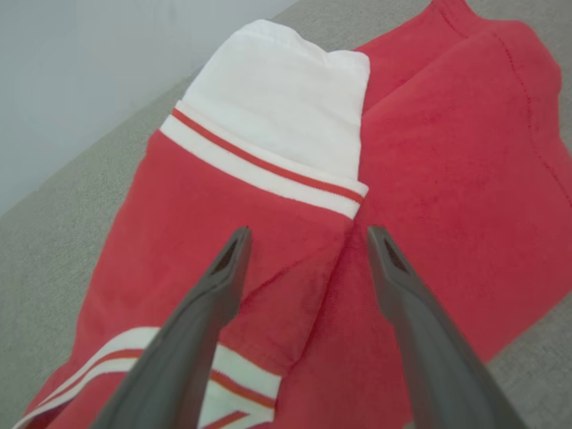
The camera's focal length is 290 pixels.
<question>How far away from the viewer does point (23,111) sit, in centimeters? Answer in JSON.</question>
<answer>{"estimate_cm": 38.4}</answer>
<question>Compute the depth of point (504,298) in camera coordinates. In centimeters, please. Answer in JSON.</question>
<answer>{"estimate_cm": 11.4}</answer>
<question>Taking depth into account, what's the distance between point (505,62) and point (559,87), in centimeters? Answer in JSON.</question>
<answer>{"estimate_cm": 3.6}</answer>
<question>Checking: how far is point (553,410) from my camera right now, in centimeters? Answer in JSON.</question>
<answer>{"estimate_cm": 9.9}</answer>
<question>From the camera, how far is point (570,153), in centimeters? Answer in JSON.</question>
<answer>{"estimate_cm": 13.5}</answer>
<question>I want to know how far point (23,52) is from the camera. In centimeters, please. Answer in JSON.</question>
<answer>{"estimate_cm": 34.7}</answer>
